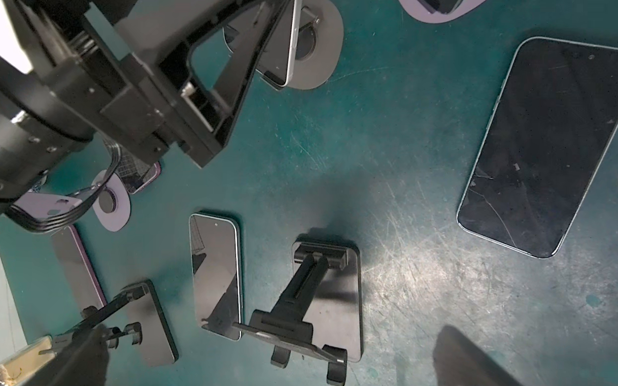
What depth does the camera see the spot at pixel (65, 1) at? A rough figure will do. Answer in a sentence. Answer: From the viewpoint of this photo, the spot at pixel (65, 1) is 12 centimetres away.
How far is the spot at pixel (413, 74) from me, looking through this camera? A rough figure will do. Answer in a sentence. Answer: Relative to the camera, the spot at pixel (413, 74) sits at a depth of 30 centimetres.
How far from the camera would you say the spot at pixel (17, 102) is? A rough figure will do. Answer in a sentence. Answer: The scene depth at the spot at pixel (17, 102) is 12 centimetres.
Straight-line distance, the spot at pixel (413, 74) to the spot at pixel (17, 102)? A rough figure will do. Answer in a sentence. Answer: In the real scene, the spot at pixel (413, 74) and the spot at pixel (17, 102) are separated by 28 centimetres, point to point.
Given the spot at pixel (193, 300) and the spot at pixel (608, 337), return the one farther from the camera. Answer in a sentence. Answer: Between the spot at pixel (193, 300) and the spot at pixel (608, 337), the greater distance from the camera belongs to the spot at pixel (193, 300).
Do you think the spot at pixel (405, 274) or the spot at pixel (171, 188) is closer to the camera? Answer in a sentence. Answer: Looking at the spot at pixel (405, 274) and the spot at pixel (171, 188), the camera sits closer to the spot at pixel (405, 274).
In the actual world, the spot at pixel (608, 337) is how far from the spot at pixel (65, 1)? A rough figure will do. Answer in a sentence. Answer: A string stretched from the spot at pixel (608, 337) to the spot at pixel (65, 1) would measure 40 centimetres.
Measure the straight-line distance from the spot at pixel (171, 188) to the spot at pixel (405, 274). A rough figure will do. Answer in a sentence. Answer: distance from the spot at pixel (171, 188) to the spot at pixel (405, 274) is roughly 29 centimetres
